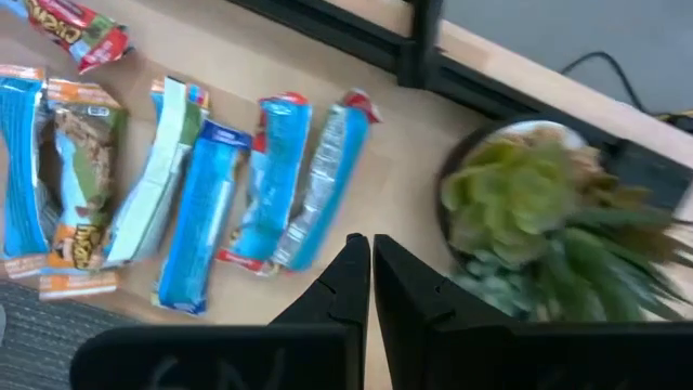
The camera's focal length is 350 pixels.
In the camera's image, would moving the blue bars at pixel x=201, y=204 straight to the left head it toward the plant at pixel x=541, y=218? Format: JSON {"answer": "no"}
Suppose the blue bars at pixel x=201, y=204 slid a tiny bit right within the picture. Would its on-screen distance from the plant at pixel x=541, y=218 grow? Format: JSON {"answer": "no"}
